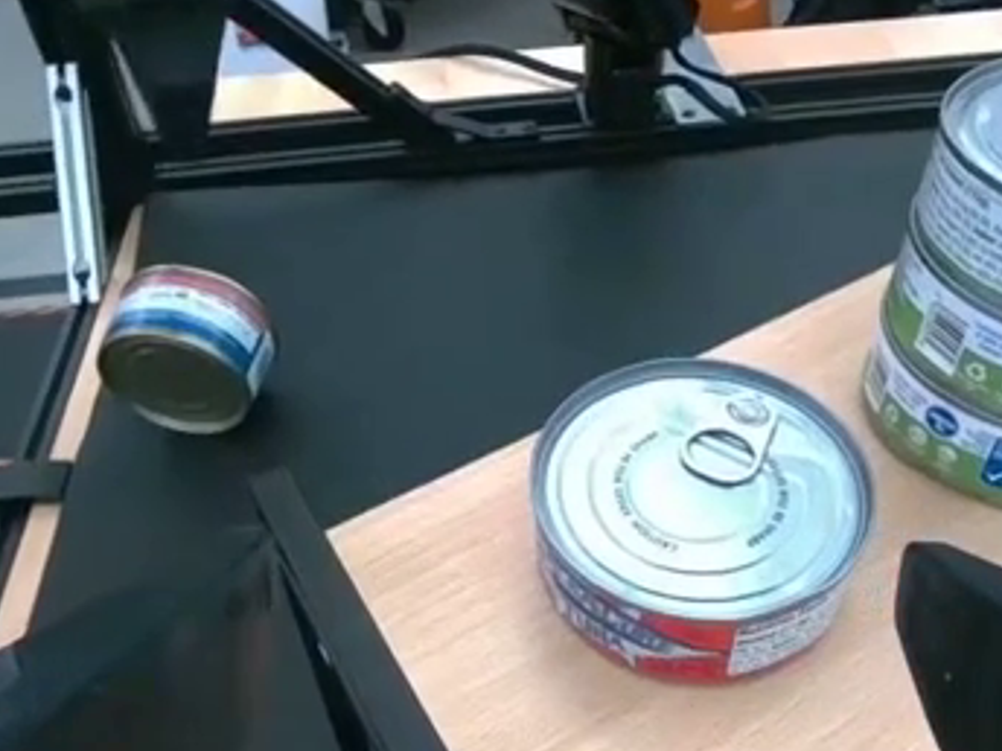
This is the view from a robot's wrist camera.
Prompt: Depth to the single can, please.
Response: Seen from the camera, the single can lies at a depth of 23.5 cm.

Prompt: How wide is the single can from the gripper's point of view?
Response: The span of the single can from edge to edge is 8.2 cm.

